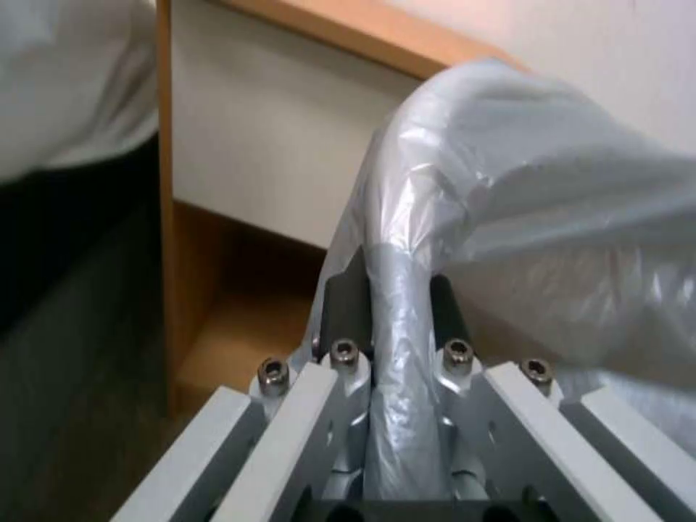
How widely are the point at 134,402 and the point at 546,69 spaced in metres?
0.75

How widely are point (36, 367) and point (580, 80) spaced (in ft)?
2.68

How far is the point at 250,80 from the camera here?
299 millimetres

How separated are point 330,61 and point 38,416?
439 mm

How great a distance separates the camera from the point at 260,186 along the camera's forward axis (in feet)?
1.11

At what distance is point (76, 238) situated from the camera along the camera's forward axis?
1.211 ft

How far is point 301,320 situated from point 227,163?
0.31 meters

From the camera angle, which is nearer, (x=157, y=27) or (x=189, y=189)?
(x=157, y=27)

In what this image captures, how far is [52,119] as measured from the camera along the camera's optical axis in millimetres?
267

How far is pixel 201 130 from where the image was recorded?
1.055ft

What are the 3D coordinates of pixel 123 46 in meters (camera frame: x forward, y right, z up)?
(0.333, -0.214, 0.153)

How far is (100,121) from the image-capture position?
325mm

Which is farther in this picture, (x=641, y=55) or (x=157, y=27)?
(x=641, y=55)

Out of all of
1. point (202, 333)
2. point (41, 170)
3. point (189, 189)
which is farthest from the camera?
point (202, 333)

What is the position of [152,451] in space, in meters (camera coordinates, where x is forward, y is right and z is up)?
(0.468, -0.262, -0.190)

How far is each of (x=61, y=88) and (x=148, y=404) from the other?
35.0 centimetres

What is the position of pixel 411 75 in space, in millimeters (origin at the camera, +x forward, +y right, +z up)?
(277, 49, 109)

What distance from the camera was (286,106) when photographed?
305mm

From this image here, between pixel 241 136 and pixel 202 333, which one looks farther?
pixel 202 333

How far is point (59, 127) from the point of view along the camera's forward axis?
277mm

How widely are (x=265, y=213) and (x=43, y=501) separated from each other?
1.199 ft

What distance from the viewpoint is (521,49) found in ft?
1.88

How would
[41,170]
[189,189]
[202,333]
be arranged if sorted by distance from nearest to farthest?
[41,170]
[189,189]
[202,333]
